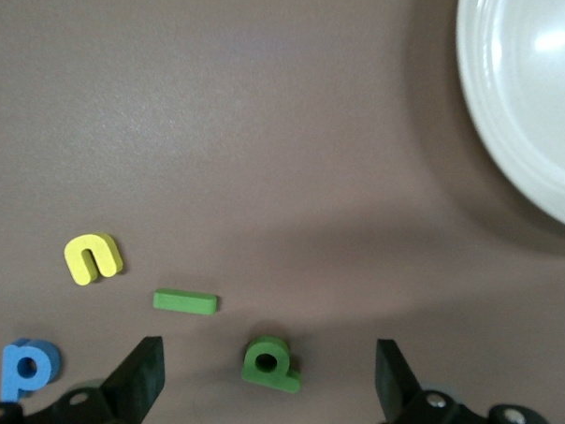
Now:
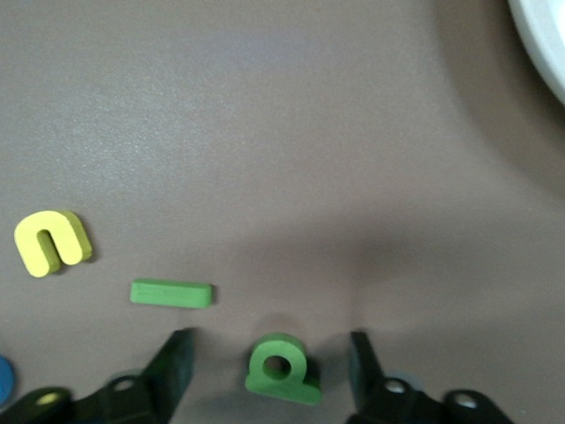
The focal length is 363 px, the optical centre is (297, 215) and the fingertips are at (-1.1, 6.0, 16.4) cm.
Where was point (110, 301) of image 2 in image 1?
[137, 305]
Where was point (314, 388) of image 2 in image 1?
[295, 379]
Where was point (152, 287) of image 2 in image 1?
[170, 297]
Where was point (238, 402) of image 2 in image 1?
[235, 390]
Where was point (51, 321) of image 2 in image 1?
[91, 319]
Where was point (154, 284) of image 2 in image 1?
[172, 294]
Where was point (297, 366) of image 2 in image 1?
[282, 362]
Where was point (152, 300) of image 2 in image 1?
[170, 307]
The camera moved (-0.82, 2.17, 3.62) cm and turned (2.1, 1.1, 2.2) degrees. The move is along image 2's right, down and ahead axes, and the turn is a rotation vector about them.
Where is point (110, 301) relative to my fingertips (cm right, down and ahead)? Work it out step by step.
Same point in image 1: (137, 305)
Lens distortion: small
With the camera's turn undone = (137, 305) rotated by (-2.1, -1.1, -2.2) degrees = (131, 326)
Parallax in y = 326 - 301 = 25 px
Pixels from centre = 326 - 215 = 111 px
Depth = (focal length * move down - pixels from centre * move ahead) / parallax = (363 * 2.17 - 111 * 3.62) / 25 = (787.71 - 401.82) / 25 = 385.89 / 25 = 15.4 cm
Right of the camera = (x - centre x) * depth / focal length = (110 - 297) * 15.4 / 363 = -7.9 cm
Down from the camera = (y - centre y) * depth / focal length = (301 - 215) * 15.4 / 363 = 3.6 cm
Offset = (right, down, depth) - fingertips = (-7.9, 3.6, 15.4) - (-1.1, 6.0, 16.4) = (-6.8, -2.4, -1.0) cm
Would the fingertips close on that exact spot? no
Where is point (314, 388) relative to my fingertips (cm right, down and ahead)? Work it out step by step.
Same point in image 1: (295, 379)
Lens distortion: small
With the camera's turn undone = (295, 379) rotated by (-2.1, -1.1, -2.2) degrees = (295, 395)
Parallax in x = 295 - 314 = -19 px
Pixels from centre = 295 - 297 = -2 px
Depth = (focal length * move right - pixels from centre * move ahead) / parallax = (363 * (-0.82) - (-2) * 3.62) / (-19) = (-297.66 - (-7.24)) / (-19) = -290.42 / (-19) = 15.3 cm
Right of the camera = (x - centre x) * depth / focal length = (314 - 297) * 15.3 / 363 = 0.7 cm
Down from the camera = (y - centre y) * depth / focal length = (388 - 215) * 15.3 / 363 = 7.3 cm
Offset = (right, down, depth) - fingertips = (0.7, 7.3, 15.3) - (-1.1, 6.0, 16.4) = (1.8, 1.3, -1.1) cm
Would the fingertips close on that exact spot? maybe
